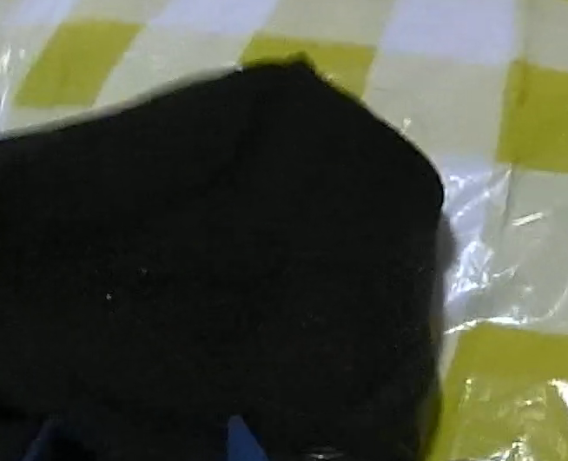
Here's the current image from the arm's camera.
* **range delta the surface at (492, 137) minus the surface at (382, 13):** -5.7 centimeters.
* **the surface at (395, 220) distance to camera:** 15.9 centimeters.
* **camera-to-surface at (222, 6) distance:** 30.3 centimeters.
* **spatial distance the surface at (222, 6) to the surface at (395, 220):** 18.7 centimeters.
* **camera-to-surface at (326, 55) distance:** 26.5 centimeters.
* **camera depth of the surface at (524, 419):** 16.1 centimeters.
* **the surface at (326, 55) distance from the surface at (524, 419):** 16.6 centimeters.
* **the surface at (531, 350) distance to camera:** 17.2 centimeters.
